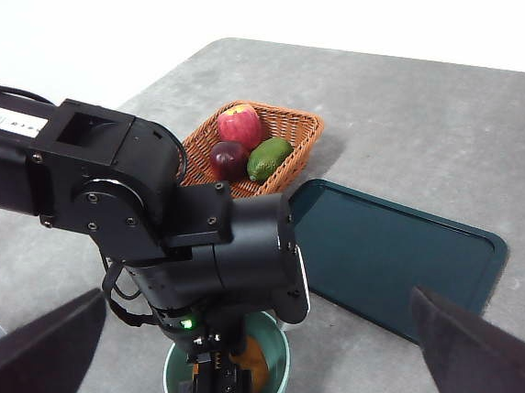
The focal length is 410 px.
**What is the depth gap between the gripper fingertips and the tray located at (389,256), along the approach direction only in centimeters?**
32.2 centimeters

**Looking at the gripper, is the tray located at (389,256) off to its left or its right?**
right

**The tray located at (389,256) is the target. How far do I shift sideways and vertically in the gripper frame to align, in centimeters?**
right 15.3 centimeters, down 16.3 centimeters

